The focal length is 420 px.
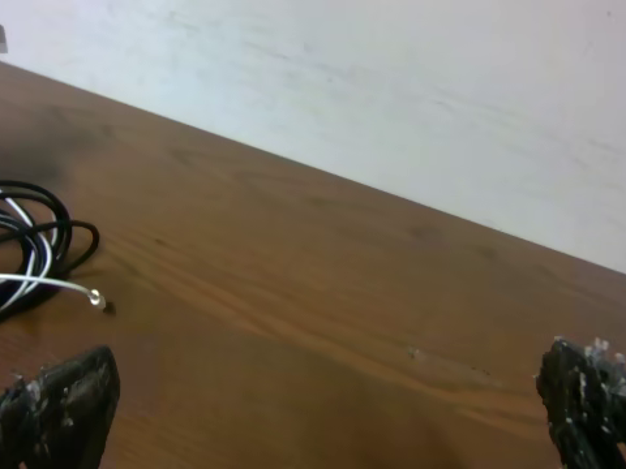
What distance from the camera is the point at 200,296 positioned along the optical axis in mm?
363

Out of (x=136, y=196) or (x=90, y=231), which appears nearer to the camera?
(x=90, y=231)

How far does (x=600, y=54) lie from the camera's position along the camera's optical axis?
50.2cm

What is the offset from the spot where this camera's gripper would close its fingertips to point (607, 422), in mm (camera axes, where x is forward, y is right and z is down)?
(-26, 47, -3)

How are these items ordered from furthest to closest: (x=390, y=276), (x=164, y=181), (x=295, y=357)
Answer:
(x=164, y=181)
(x=390, y=276)
(x=295, y=357)

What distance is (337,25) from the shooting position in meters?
0.571

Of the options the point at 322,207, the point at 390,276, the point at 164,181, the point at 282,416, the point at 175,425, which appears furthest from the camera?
the point at 322,207

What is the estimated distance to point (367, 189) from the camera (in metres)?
0.642

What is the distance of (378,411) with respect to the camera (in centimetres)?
30.6

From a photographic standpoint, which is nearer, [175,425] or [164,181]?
[175,425]

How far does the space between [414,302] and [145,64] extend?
21.82 inches

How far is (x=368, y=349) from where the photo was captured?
357 millimetres

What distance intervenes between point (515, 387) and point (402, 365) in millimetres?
102

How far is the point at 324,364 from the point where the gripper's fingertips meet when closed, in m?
0.247

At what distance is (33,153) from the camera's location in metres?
0.500

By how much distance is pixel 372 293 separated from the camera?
1.390 feet

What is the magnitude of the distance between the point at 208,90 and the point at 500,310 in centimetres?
52.1

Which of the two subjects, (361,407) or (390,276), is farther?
(390,276)

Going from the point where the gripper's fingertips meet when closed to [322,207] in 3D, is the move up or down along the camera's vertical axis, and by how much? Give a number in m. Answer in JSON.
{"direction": "up", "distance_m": 0.070}

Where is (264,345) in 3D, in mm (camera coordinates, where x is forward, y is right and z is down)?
(334, -38, 88)

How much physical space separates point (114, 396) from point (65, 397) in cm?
2.0

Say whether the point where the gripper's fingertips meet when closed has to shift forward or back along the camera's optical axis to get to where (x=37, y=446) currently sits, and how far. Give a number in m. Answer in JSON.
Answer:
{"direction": "back", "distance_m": 0.021}

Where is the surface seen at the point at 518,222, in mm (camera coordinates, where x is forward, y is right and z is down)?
(617, 303, -18)

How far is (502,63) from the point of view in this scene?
0.535 m

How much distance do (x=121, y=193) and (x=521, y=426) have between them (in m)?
0.446

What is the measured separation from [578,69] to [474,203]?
0.700 ft

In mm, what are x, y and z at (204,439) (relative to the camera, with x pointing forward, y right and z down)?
(259, -66, 126)
